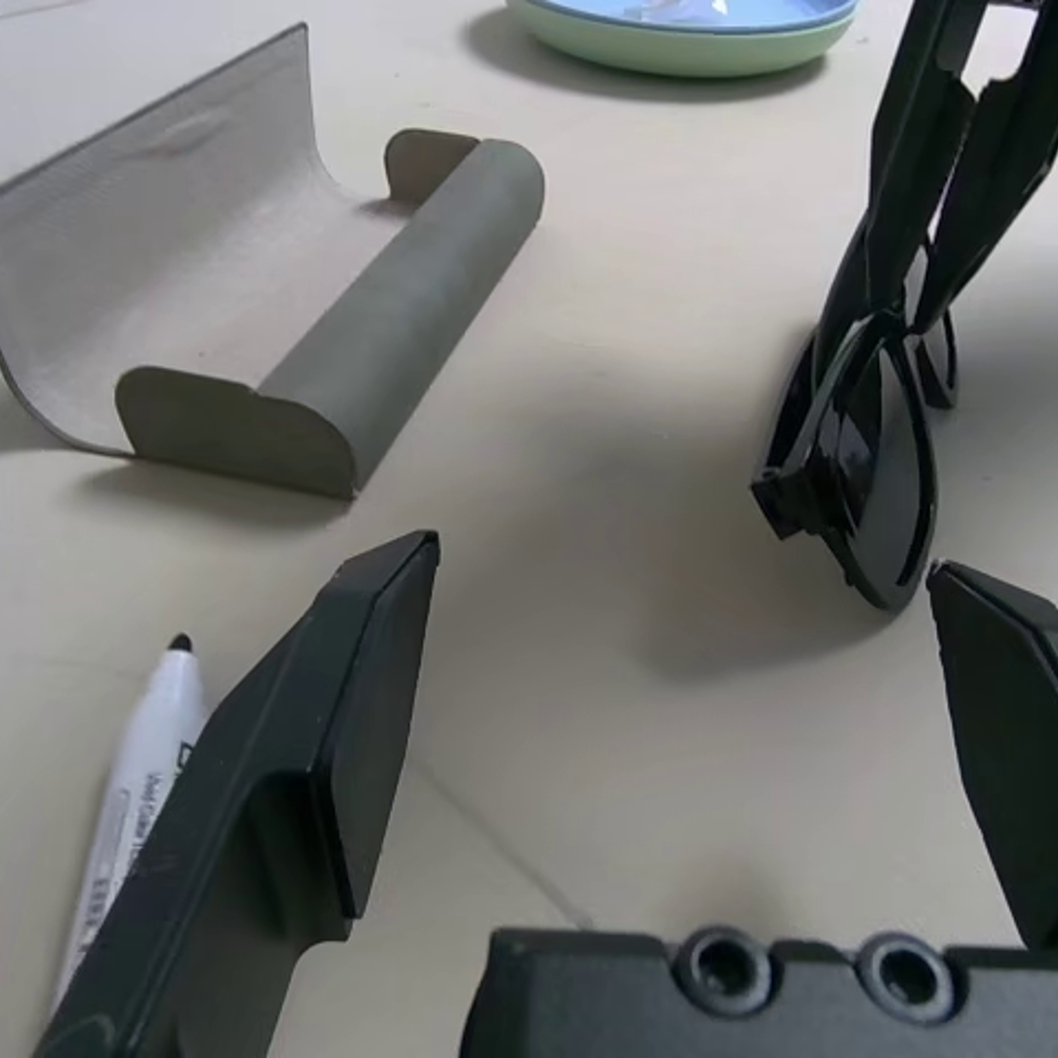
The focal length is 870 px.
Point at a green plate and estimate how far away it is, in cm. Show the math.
Position in the image: (653, 47)
Endpoints: (541, 39), (836, 39)
Apparent size = 836 - 541 = 295 px
Actual size ~ 14.8 cm
Depth = focal length * actual size / apparent size = 870 * 14.8 / 295 = 43.6 cm
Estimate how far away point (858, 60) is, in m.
0.46
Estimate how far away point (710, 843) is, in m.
0.15
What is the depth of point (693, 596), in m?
0.19
